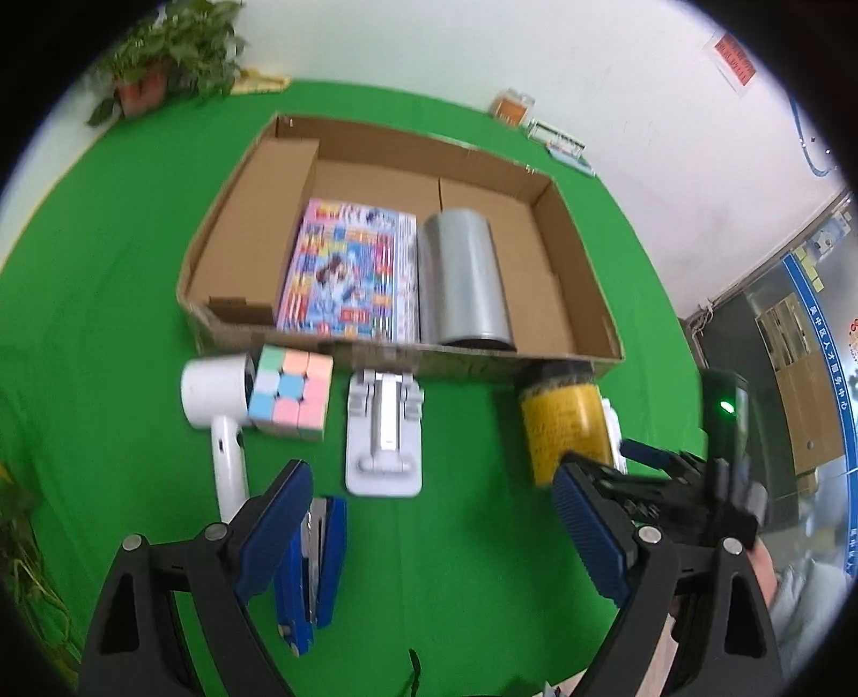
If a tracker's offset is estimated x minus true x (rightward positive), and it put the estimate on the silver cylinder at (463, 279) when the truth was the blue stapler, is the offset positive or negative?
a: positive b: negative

a: positive

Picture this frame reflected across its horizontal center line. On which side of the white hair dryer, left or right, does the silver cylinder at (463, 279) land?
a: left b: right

b: right

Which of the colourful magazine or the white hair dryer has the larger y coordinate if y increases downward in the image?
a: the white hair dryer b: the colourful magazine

a: the white hair dryer

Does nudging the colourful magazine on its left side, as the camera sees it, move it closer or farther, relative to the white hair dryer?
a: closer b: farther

b: farther

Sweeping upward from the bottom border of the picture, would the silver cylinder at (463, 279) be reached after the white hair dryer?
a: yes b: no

a: yes

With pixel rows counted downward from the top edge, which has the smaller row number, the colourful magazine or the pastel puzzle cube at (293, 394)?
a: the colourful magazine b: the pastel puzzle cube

a: the colourful magazine

